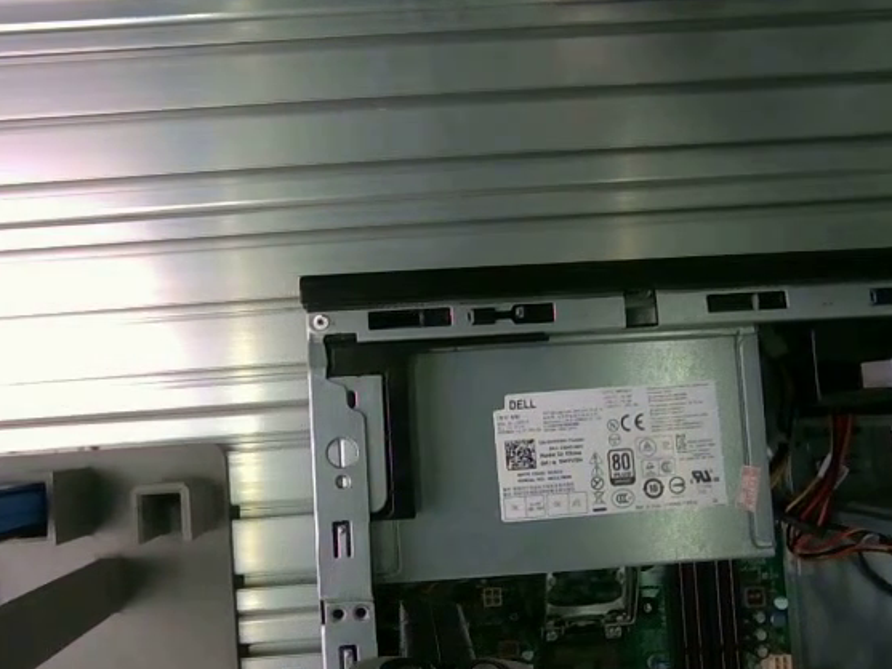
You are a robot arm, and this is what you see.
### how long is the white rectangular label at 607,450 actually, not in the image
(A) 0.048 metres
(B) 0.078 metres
(B) 0.078 metres

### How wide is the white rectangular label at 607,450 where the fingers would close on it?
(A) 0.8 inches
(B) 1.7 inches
(B) 1.7 inches

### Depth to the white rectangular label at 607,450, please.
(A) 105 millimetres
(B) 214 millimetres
(B) 214 millimetres

